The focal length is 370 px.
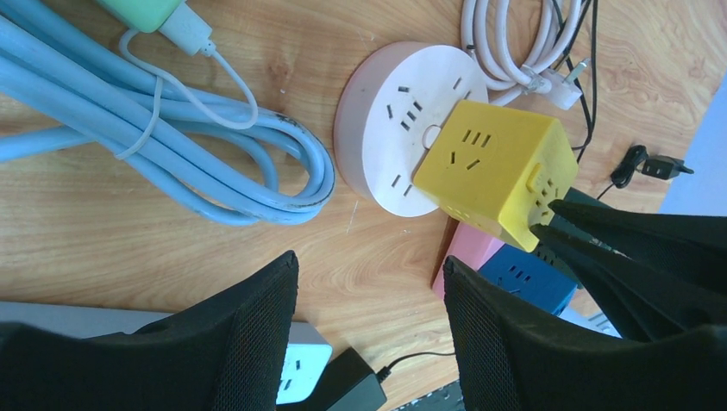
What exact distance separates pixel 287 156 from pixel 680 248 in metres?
0.184

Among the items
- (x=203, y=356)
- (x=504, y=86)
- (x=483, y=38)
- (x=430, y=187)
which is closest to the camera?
(x=203, y=356)

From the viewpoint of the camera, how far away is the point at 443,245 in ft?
1.031

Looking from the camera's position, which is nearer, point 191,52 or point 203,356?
point 203,356

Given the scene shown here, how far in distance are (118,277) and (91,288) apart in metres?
0.011

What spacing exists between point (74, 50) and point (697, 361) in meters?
0.165

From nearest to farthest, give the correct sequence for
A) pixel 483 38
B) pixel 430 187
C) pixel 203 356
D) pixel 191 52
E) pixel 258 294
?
1. pixel 203 356
2. pixel 258 294
3. pixel 191 52
4. pixel 430 187
5. pixel 483 38

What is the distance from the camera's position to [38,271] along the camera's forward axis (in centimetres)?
15.3

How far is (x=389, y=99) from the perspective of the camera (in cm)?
18.7

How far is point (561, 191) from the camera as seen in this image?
203mm

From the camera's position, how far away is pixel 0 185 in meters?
0.136

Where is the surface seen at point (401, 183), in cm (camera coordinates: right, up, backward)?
(2.2, 1.2, -21.5)

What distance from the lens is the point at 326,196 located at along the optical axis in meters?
0.188

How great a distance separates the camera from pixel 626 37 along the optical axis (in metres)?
0.368

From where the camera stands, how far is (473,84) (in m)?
0.220

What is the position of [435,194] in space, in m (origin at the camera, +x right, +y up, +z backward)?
(0.040, 0.006, -0.203)

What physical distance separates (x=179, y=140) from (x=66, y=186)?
2.12 inches

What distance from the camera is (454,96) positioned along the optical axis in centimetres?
21.4

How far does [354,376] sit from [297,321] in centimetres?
6.3

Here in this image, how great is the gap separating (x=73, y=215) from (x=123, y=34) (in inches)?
2.96

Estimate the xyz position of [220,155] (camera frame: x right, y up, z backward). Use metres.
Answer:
(-0.068, 0.024, -0.177)

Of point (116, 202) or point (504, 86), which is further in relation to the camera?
point (504, 86)
